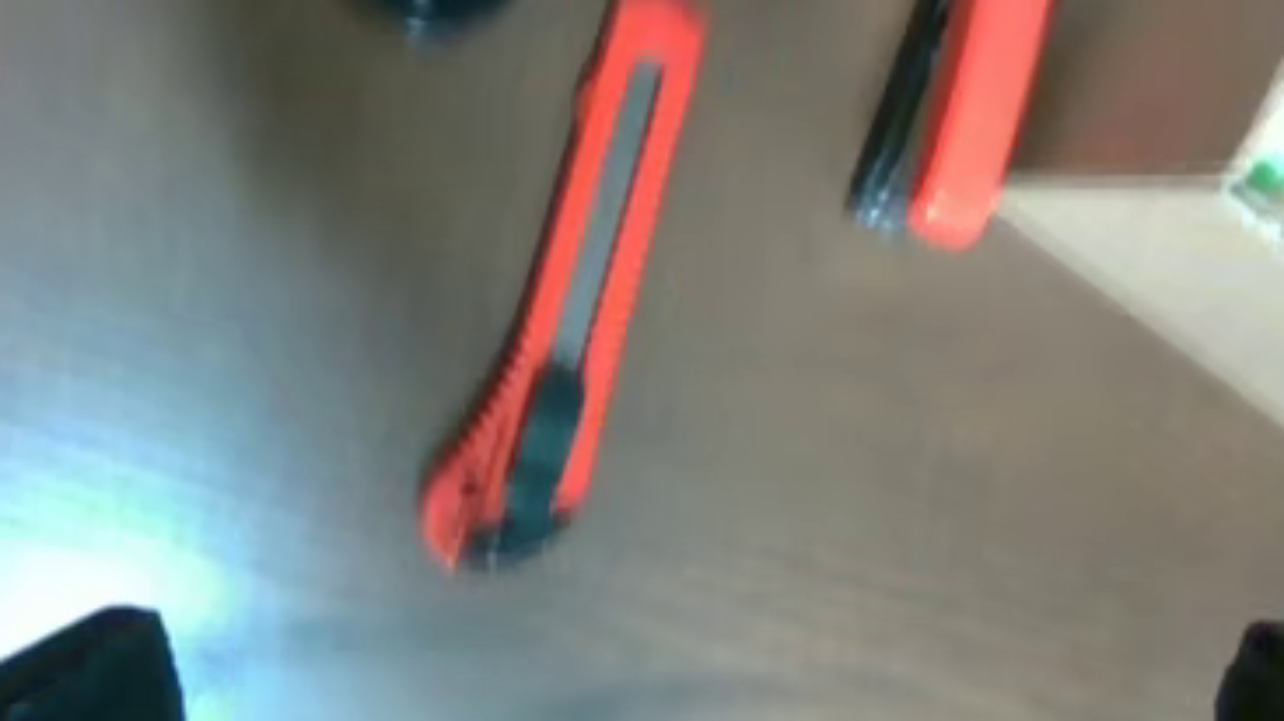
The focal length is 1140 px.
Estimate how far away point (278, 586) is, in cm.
26.5
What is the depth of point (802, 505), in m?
0.312
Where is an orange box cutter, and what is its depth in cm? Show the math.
Pixel: (509, 484)
Endpoints: (477, 564), (692, 9)
Apparent size = √((692 - 477)² + (564 - 9)²) = 595 px
Real size ≈ 14.6 cm
Depth = focal length · real size / apparent size = 1140 · 14.6 / 595 = 28.0 cm
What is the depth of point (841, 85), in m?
0.311
